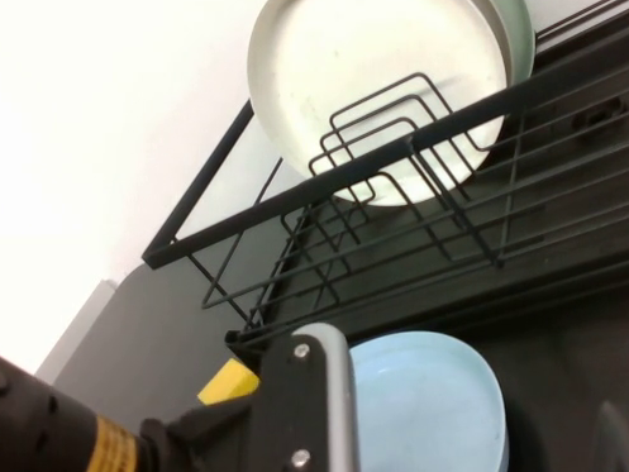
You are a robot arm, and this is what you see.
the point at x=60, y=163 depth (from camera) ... 91 cm
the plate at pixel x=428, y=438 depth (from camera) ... 42 cm
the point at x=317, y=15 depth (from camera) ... 54 cm
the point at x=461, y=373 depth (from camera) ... 43 cm
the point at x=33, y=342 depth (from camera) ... 104 cm
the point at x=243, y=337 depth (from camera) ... 56 cm
